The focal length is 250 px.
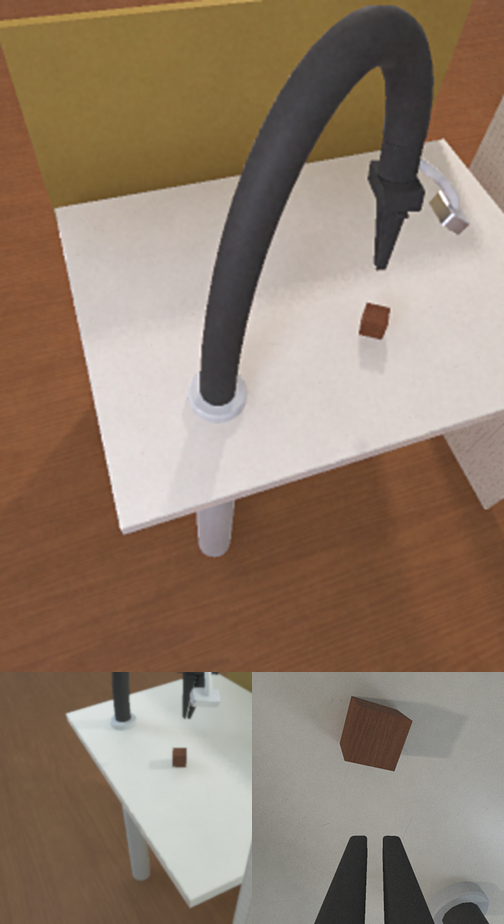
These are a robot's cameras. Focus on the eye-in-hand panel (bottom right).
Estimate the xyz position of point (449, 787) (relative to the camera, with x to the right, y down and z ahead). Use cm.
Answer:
(7.4, -1.1, 26.7)

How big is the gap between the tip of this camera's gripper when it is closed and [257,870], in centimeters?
20.9

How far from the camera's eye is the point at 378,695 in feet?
0.674

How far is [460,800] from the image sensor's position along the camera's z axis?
279 mm

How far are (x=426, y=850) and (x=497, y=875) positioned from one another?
0.432 ft

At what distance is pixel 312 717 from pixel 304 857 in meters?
0.148

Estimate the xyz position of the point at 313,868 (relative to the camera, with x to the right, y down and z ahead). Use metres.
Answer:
(-0.071, 0.078, 0.282)

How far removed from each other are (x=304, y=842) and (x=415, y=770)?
0.441 feet

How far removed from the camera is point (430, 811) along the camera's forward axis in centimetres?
27.8

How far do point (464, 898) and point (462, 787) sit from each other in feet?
0.535

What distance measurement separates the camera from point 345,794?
0.800 ft

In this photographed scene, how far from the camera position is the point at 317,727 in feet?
0.681

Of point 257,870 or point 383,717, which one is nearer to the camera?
point 383,717

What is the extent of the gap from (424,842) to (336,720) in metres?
0.171

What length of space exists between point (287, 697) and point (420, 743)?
118 millimetres

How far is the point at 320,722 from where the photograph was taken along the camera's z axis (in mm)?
206

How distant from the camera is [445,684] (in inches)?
8.38

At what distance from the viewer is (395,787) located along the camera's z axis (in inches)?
9.93

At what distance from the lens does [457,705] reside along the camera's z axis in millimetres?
224

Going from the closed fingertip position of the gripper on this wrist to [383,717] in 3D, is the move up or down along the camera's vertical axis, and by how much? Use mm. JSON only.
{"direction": "up", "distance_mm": 76}

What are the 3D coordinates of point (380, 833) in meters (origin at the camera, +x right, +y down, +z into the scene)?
(0.003, 0.039, 0.278)
